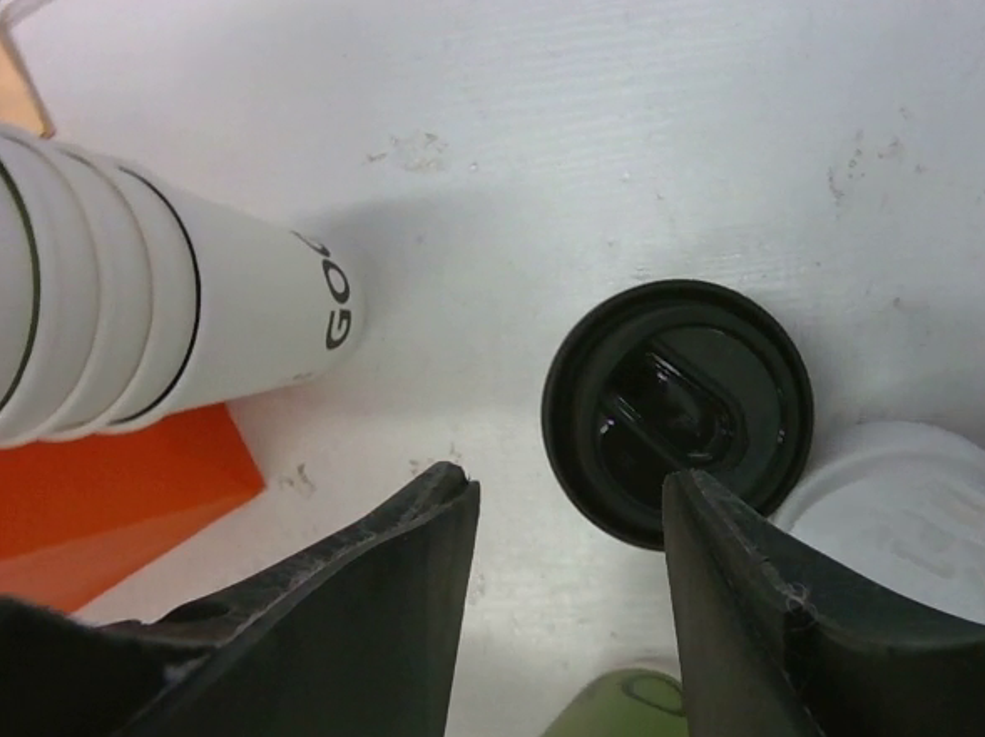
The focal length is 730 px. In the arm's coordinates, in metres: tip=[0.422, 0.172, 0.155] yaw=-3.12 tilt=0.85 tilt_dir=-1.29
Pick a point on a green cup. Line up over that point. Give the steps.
Green cup: pixel (622, 724)
Where the gripper would land: (640, 435)
Offset right in the picture ~ -0.007 m
Offset up in the picture ~ -0.098 m
Picture right, in the arm's axes = (cos(yaw), sin(yaw)) = (cos(-3.12), sin(-3.12)) = (-1.000, -0.022)
Picture up, in the arm's axes = (-sin(yaw), cos(yaw)) = (0.022, -1.000)
Move = offset right * picture right + offset up * picture up = -0.007 * (-1.000, -0.022) + (-0.098) * (0.022, -1.000) = (0.005, 0.098) m
Goal = tip + move = (0.422, 0.172) + (0.005, 0.098) = (0.427, 0.270) m
Distance to move = sqrt(0.005**2 + 0.098**2) = 0.098 m
Lined up already (within 0.02 m)? 0.098 >= 0.02, so no
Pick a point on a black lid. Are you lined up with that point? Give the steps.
Black lid: pixel (676, 381)
Where the gripper would land: (640, 435)
Offset right in the picture ~ 0.010 m
Offset up in the picture ~ 0.017 m
Picture right, in the arm's axes = (cos(yaw), sin(yaw)) = (cos(-3.12), sin(-3.12)) = (-1.000, -0.022)
Picture up, in the arm's axes = (-sin(yaw), cos(yaw)) = (0.022, -1.000)
Move = offset right * picture right + offset up * picture up = 0.010 * (-1.000, -0.022) + 0.017 * (0.022, -1.000) = (-0.010, -0.017) m
Goal = tip + move = (0.422, 0.172) + (-0.010, -0.017) = (0.412, 0.155) m
Distance to move = sqrt((-0.010)**2 + (-0.017)**2) = 0.01972 m
Lined up (within 0.02 m)? 0.01972 < 0.02, so yes
